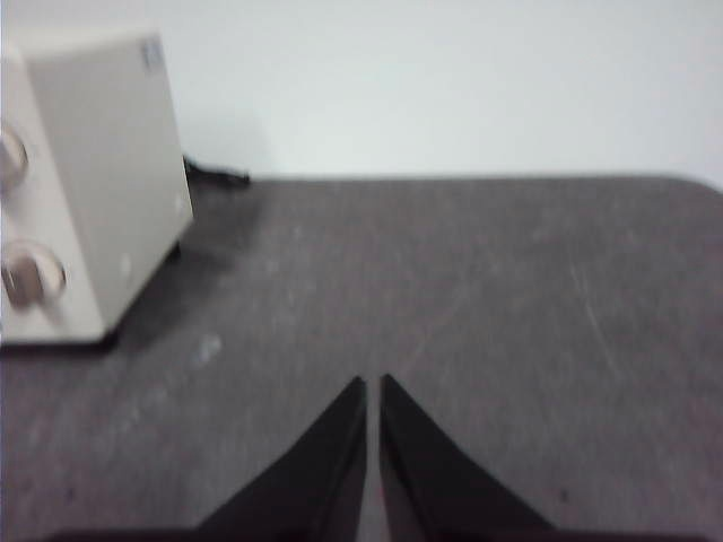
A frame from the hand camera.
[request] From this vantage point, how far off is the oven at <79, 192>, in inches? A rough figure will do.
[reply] 12 in
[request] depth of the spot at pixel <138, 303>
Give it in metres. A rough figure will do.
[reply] 0.42 m
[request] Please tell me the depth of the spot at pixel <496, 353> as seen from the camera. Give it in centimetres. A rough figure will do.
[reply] 36 cm
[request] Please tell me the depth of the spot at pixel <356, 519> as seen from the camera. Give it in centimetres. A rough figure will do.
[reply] 10 cm
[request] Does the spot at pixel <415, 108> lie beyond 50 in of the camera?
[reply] no
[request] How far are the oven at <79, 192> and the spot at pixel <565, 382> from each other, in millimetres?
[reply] 322 mm
